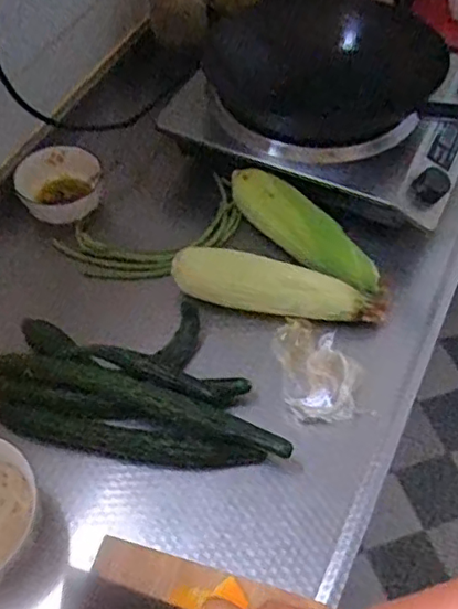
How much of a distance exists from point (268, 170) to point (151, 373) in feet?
1.064

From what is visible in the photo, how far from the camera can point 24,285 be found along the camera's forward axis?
0.818m

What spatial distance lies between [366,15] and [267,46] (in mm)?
262

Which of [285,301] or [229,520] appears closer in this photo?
[229,520]

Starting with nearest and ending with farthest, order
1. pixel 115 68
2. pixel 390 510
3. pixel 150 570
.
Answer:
pixel 150 570 → pixel 115 68 → pixel 390 510

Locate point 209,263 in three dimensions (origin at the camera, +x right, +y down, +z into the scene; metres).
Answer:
(-0.024, -0.048, 0.756)

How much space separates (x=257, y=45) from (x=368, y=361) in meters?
0.717

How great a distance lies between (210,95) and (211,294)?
0.922 feet

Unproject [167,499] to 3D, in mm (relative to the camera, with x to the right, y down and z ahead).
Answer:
(-64, 200, 641)

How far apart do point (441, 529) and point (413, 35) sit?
99.1 centimetres

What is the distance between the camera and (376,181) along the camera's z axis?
81.1 cm

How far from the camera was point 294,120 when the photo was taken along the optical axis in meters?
1.275

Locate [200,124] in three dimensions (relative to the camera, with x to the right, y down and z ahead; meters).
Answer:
(-0.038, -0.236, 0.854)

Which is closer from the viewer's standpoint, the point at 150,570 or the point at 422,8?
the point at 150,570

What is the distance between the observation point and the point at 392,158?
820 millimetres

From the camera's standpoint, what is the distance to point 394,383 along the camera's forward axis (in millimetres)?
735

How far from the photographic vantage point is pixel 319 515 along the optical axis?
0.635 meters

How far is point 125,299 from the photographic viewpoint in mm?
801

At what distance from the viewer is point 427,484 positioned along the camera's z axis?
56.20 inches

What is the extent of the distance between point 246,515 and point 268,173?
16.92 inches

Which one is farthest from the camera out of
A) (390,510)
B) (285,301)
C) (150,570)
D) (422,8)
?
(390,510)

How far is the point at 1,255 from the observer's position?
816 mm

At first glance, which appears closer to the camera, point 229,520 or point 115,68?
point 229,520
